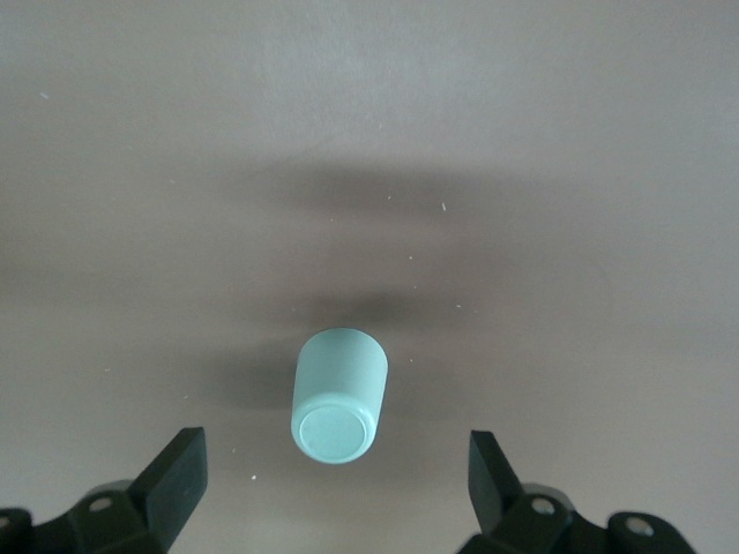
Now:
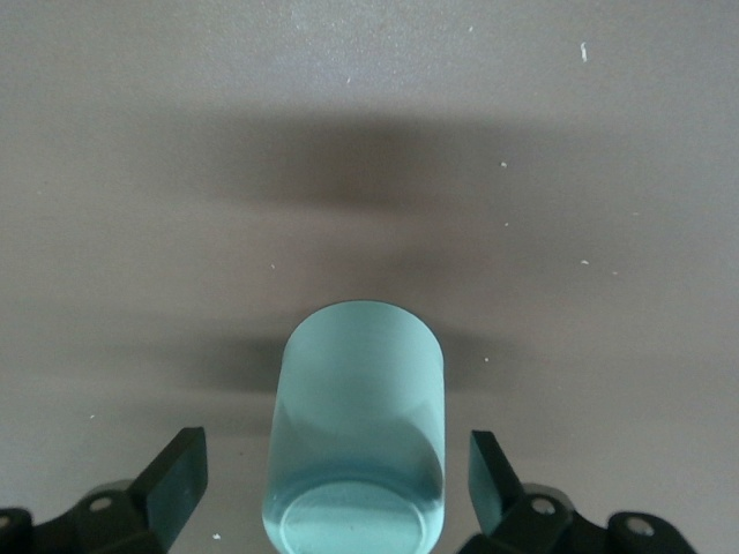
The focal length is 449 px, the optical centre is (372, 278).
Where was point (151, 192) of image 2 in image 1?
[233, 272]
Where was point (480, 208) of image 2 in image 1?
[401, 279]
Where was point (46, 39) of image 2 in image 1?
[190, 204]
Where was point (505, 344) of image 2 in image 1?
[421, 351]
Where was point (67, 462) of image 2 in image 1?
[169, 426]
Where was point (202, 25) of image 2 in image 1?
[263, 197]
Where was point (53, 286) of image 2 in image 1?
[175, 321]
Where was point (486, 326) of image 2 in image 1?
[410, 340]
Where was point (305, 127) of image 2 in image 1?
[311, 241]
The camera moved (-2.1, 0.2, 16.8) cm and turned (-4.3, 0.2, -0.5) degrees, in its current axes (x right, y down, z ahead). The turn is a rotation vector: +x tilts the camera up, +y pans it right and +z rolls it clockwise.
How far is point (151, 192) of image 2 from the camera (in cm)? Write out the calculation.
In image 1: (233, 272)
Lens distortion: small
Without the rotation = (233, 272) rotated by (4.3, -0.2, 0.5) degrees = (231, 237)
Parallax in x = 231 - 151 = 80 px
Pixels from centre = 231 - 372 = -141 px
Depth = (focal length · move right - pixels from centre · move ahead) / parallax = (449 · (-2.1) - (-141) · 16.8) / 80 = (-942.9 - (-2368.8)) / 80 = 1425.9 / 80 = 17.8 cm
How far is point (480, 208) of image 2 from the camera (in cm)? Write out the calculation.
In image 1: (401, 279)
Lens distortion: small
Without the rotation = (401, 279) rotated by (4.3, -0.2, 0.5) degrees = (400, 245)
Parallax in x = 400 - 480 = -80 px
Pixels from centre = 400 - 372 = 28 px
Depth = (focal length · move right - pixels from centre · move ahead) / parallax = (449 · (-2.1) - 28 · 16.8) / (-80) = (-942.9 - 470.4) / (-80) = -1413.3 / (-80) = 17.7 cm
